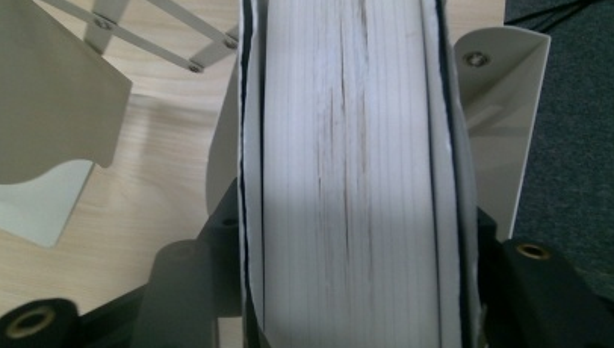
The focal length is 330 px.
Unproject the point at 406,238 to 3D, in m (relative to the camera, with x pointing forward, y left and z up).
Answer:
(0.067, -0.020, -0.013)

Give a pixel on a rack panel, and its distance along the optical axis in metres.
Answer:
[55, 91], 0.200 metres

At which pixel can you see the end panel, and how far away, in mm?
(508, 91), 132 mm

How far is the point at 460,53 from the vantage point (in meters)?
0.13

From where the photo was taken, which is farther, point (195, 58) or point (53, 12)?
point (53, 12)

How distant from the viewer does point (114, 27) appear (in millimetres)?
197

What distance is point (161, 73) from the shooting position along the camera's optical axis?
295 mm

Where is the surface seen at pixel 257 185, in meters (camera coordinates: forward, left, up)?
(0.071, 0.011, -0.002)

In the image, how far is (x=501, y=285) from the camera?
0.07m

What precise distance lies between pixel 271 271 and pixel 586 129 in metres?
1.16

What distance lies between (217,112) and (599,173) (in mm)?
1067

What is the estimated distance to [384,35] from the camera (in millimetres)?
71

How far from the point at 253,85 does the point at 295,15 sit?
0.02 m

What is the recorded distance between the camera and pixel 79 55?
0.705ft

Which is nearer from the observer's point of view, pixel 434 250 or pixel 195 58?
pixel 434 250

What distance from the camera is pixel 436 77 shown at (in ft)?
0.23

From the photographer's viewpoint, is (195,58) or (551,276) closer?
(551,276)

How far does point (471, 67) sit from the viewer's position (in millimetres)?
137

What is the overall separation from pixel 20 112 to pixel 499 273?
23.4 cm
